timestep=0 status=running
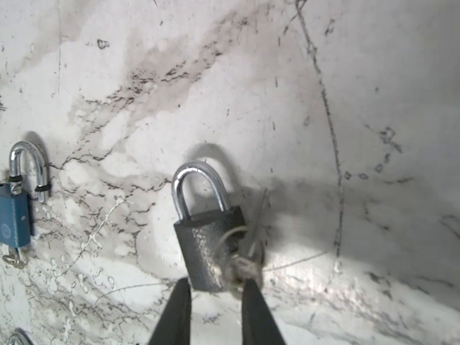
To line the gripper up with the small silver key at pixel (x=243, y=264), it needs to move 1.0cm to the right.
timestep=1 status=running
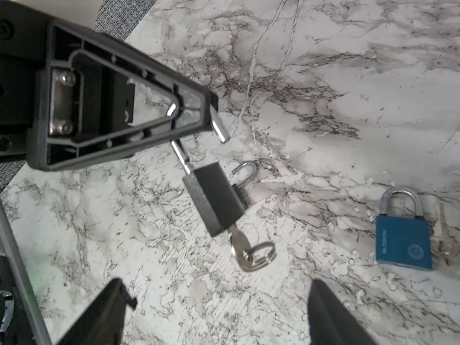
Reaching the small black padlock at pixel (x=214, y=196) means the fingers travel 0.1cm to the left, 0.7cm up and 3.9cm forward.
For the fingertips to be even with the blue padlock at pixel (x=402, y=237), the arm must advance 10.8cm.
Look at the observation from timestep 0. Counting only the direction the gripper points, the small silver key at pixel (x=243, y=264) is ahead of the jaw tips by 1.5cm.
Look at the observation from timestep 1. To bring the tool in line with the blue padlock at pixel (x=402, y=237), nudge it right.
